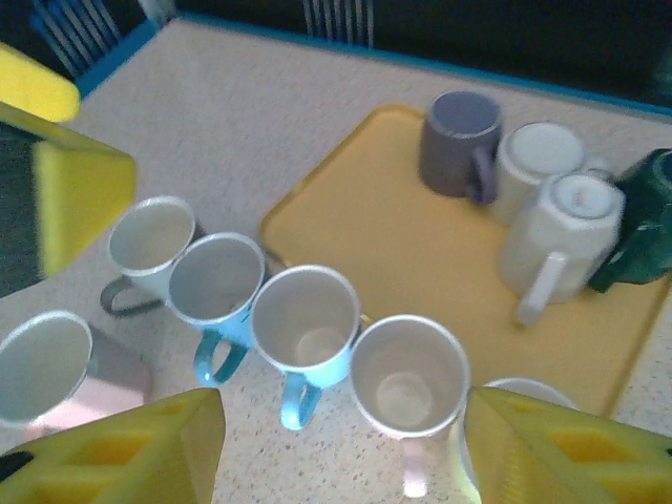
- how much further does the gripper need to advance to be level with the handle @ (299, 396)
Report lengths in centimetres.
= 14.4
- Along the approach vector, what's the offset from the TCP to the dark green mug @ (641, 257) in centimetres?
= 24.8
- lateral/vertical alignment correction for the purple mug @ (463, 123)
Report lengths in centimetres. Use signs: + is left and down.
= (-12.2, -1.1)
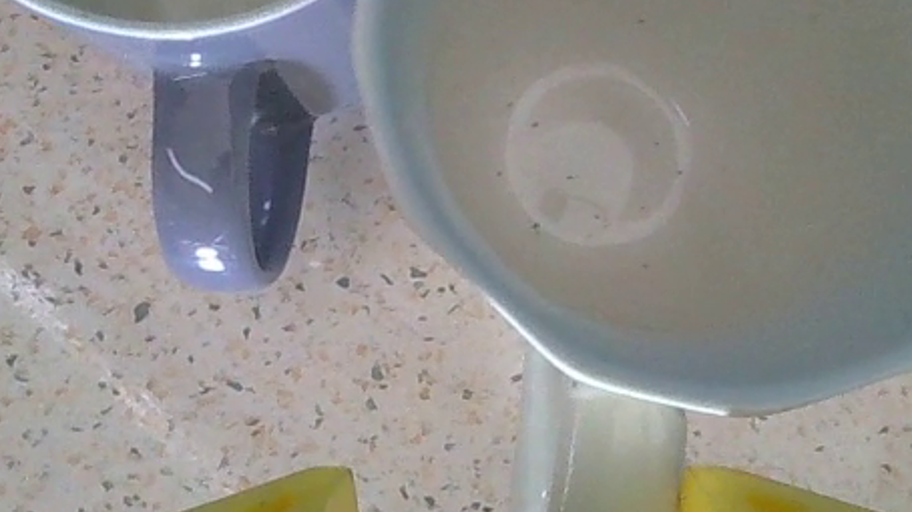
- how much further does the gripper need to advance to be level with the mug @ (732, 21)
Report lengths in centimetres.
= 5.6
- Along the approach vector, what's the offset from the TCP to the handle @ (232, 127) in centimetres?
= 4.5
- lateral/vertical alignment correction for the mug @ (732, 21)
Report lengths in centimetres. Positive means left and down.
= (-3.4, -4.5)
